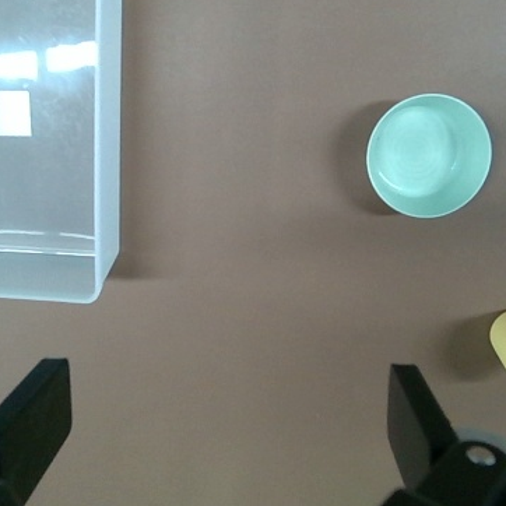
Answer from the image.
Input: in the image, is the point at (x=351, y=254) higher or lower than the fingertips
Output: higher
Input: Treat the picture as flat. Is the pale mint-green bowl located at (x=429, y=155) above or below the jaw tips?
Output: above
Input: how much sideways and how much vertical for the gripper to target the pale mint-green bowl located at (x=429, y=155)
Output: 7.1 in right, 2.4 in up
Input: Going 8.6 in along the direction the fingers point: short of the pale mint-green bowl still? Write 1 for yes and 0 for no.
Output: 1
